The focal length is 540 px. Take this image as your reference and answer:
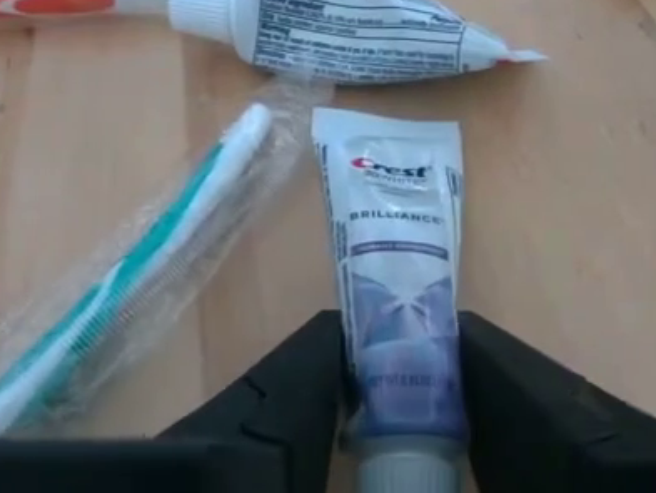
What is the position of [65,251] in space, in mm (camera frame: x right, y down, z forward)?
(-61, 1, 130)

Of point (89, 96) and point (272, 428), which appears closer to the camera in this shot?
point (272, 428)

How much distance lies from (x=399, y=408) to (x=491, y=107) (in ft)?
0.288

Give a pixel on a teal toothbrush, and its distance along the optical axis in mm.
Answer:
[126, 284], 119 mm

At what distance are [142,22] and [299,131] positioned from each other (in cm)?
6.7

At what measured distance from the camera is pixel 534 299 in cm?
11.5

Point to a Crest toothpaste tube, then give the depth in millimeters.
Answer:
(393, 253), 101 millimeters

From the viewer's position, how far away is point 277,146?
0.139 metres

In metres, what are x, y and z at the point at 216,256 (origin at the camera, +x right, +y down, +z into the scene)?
(-0.025, 0.002, 0.126)

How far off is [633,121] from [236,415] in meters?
0.124

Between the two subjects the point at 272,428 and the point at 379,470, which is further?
the point at 379,470

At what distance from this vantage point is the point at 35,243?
0.132 metres

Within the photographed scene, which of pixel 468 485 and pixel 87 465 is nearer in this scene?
pixel 87 465

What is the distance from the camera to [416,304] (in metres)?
0.095

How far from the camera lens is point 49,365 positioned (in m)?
0.111

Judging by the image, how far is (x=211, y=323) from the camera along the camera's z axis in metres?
0.118

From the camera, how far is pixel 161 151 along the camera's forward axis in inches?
5.58

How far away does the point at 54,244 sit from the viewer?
0.430 ft

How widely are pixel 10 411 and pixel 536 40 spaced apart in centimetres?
15.7
